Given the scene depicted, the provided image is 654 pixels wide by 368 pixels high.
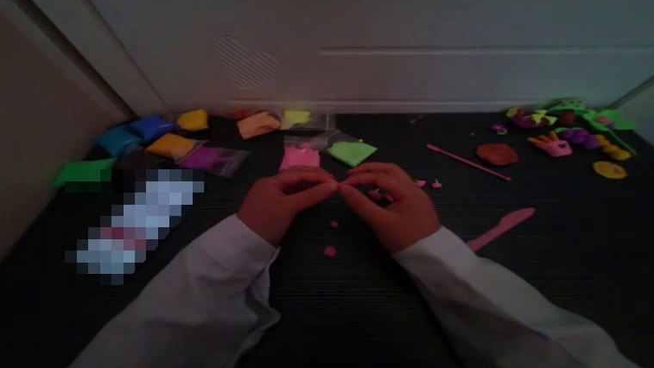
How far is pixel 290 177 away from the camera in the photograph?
0.258m

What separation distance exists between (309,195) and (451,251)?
12.3 cm

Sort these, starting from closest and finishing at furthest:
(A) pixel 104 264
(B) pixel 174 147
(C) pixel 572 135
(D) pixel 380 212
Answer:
(D) pixel 380 212 < (A) pixel 104 264 < (B) pixel 174 147 < (C) pixel 572 135

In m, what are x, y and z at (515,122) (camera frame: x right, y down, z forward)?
(0.280, -0.122, 0.412)

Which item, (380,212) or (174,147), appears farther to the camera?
(174,147)

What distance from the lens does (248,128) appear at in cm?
38.2

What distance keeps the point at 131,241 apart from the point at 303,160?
0.225 m

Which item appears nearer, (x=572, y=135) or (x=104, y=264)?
(x=104, y=264)

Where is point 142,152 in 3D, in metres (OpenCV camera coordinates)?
(-0.245, -0.053, 0.344)

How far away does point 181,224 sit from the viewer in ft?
1.009

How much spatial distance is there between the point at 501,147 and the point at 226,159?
371 mm

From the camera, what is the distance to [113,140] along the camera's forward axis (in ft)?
1.153

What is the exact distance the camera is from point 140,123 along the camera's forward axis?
0.370m

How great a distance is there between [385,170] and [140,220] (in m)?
0.277

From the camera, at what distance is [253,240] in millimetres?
238

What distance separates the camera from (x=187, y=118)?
379mm

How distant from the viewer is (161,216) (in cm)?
30.8

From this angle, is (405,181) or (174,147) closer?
(405,181)

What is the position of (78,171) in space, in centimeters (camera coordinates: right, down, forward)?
(-32.0, -1.9, 33.4)

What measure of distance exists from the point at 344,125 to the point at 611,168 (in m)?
0.342

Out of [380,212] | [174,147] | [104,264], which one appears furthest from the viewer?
[174,147]

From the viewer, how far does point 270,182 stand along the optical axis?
256mm

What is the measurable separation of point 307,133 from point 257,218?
200 millimetres
